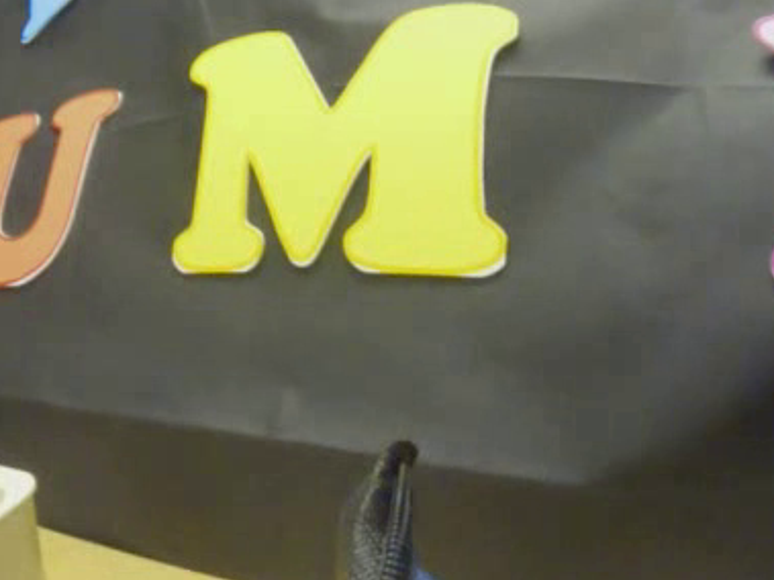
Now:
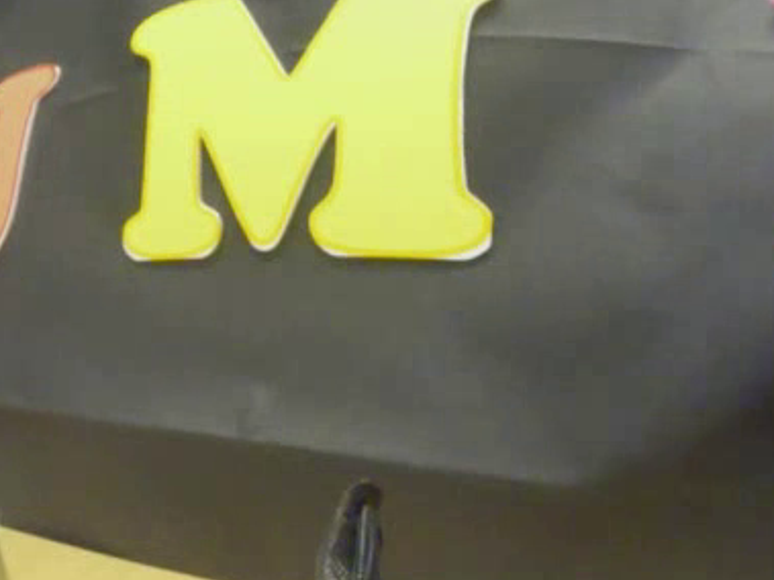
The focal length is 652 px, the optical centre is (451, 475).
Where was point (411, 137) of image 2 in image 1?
[437, 166]
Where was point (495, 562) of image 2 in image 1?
[501, 563]
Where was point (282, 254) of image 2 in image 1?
[318, 269]
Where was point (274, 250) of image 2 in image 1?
[310, 265]
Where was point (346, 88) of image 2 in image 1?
[380, 121]
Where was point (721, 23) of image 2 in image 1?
[713, 61]
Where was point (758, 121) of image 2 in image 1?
[745, 149]
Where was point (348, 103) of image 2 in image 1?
[382, 134]
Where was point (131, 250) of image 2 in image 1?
[179, 263]
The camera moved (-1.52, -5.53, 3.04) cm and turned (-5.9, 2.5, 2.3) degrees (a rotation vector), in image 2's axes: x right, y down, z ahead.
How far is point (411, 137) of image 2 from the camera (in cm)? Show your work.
In image 1: (437, 166)
Lens distortion: too large to triangulate
Estimated depth: about 43.1 cm
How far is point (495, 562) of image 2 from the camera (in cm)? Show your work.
In image 1: (501, 563)
Lens distortion: too large to triangulate
Estimated depth: about 53.9 cm
